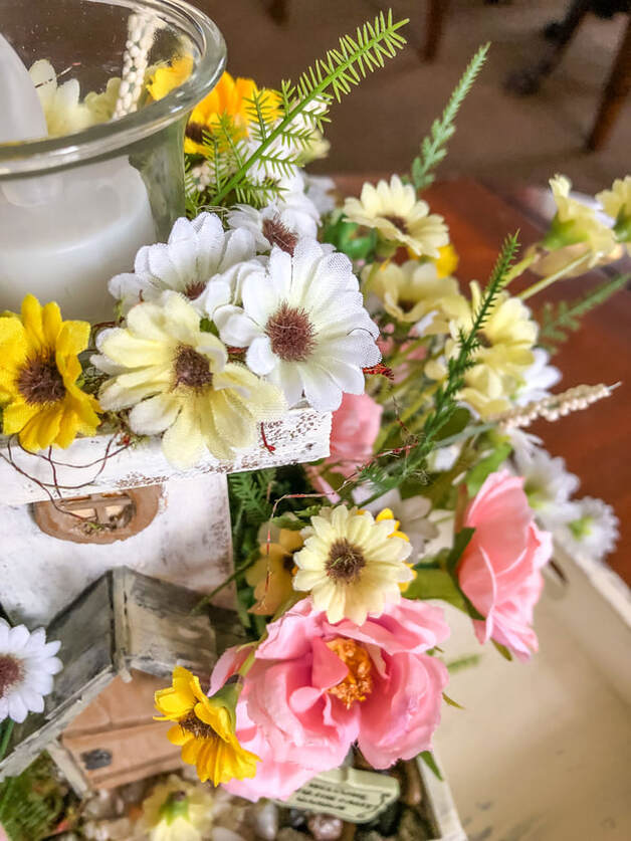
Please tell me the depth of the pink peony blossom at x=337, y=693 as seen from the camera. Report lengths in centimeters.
29.7 cm

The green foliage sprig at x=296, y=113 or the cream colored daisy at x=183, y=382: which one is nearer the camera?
the cream colored daisy

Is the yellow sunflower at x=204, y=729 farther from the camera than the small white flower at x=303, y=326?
yes

